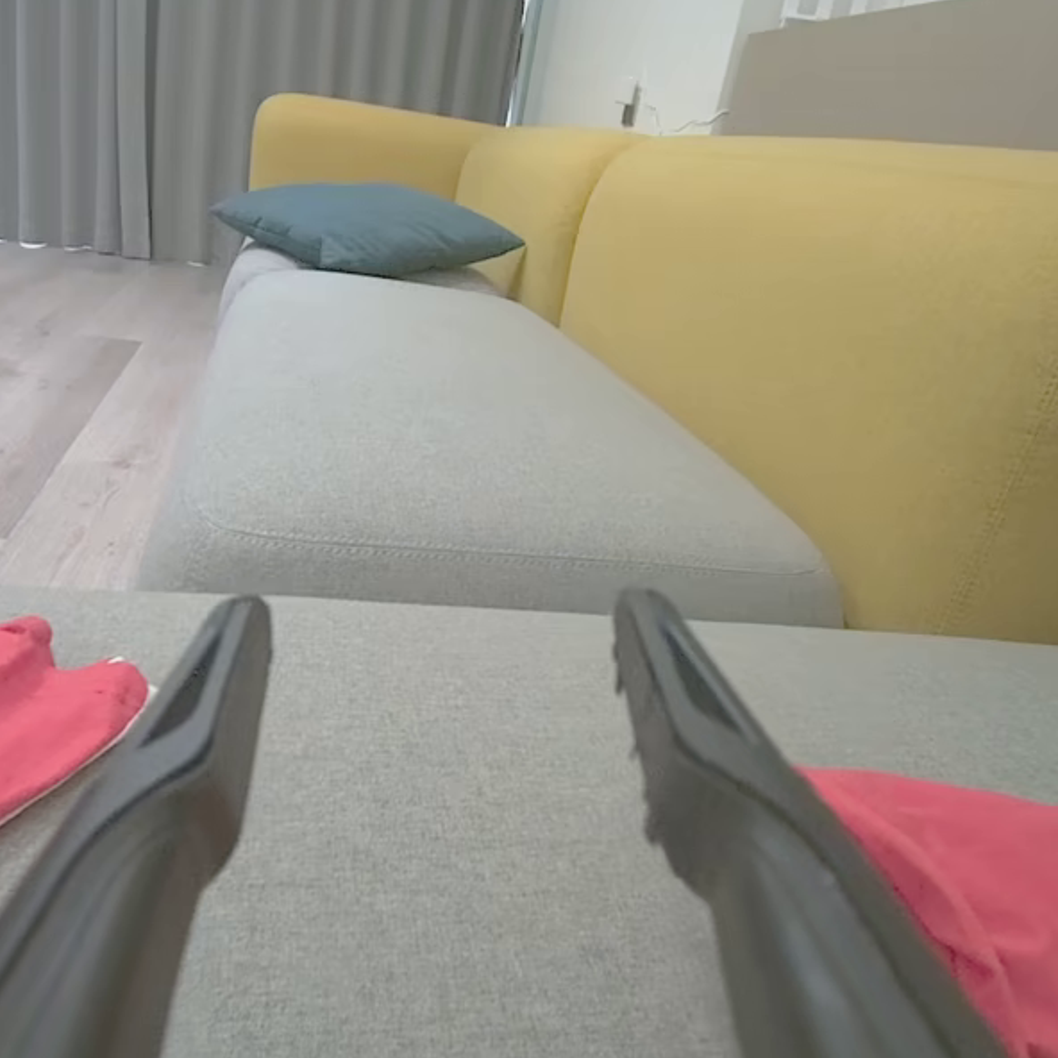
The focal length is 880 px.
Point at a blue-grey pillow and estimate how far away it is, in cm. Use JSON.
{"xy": [385, 231], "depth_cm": 165.3}
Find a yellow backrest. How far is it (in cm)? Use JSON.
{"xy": [1012, 351], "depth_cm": 63.0}
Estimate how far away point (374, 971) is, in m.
0.25
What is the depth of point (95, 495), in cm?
141.3
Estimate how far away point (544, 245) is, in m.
1.75
